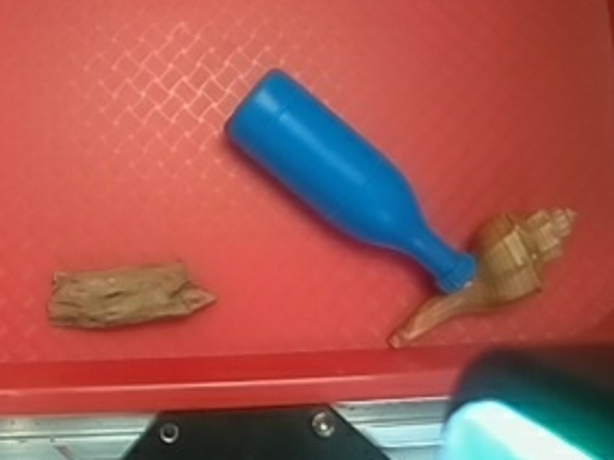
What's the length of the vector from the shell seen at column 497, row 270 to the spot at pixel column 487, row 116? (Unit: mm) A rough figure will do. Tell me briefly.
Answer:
Roughly 68 mm.
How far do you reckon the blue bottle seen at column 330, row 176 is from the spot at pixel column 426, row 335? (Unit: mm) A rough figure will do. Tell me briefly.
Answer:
approx 80 mm
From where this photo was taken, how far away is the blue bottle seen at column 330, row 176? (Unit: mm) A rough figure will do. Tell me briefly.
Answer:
Approximately 283 mm.
